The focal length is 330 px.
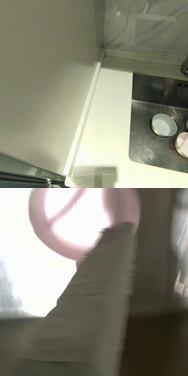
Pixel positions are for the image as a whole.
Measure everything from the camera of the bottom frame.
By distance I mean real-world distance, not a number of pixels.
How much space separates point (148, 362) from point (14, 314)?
0.190 m

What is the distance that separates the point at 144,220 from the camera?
43.6 centimetres

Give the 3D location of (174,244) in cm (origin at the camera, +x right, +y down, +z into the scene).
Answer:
(10.9, -5.1, 44.1)

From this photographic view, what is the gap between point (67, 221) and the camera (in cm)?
42.9

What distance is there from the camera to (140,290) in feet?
1.515

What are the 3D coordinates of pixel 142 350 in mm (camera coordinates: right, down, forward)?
(61, 85, 410)

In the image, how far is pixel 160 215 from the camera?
43.3cm

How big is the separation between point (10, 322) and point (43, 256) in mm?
98

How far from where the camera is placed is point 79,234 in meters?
0.433

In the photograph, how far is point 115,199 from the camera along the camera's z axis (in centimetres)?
41.8

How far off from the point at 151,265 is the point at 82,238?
0.099 meters

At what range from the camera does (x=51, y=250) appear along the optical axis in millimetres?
440

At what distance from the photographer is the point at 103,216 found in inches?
16.73

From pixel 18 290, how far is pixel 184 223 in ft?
0.768

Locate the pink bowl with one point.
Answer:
(83,204)
